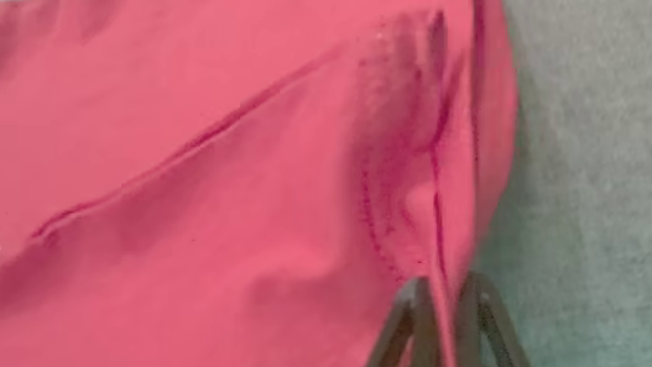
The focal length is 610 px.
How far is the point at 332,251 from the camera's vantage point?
0.370 ft

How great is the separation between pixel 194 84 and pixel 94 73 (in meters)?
0.051

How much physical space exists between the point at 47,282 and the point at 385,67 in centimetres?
9.6

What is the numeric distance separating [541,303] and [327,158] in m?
0.050

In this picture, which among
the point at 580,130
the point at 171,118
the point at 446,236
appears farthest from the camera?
the point at 171,118

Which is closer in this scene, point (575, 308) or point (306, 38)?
point (575, 308)

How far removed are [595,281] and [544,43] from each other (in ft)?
0.245

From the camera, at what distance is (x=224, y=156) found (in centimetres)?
14.5

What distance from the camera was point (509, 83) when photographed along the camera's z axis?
5.55 inches

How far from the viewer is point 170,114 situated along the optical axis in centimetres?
19.3

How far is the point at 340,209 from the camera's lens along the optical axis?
114 millimetres

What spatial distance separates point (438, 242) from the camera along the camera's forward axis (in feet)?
0.347

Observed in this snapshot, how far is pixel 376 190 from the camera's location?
0.383 ft

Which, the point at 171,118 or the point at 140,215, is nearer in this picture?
the point at 140,215

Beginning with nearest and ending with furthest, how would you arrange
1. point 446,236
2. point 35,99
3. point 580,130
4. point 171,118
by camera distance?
point 446,236, point 580,130, point 171,118, point 35,99

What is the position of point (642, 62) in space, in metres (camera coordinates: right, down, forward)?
(0.077, -0.030, 0.142)

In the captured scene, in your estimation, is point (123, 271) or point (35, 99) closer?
point (123, 271)

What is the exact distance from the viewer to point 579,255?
0.379 feet

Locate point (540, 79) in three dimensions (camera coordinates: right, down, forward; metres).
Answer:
(0.054, -0.027, 0.151)

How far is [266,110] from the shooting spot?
14.1cm

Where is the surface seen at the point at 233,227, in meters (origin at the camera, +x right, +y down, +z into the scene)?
(-0.020, 0.010, 0.138)

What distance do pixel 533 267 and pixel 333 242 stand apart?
0.041 m

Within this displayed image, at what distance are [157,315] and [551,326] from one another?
0.268 feet
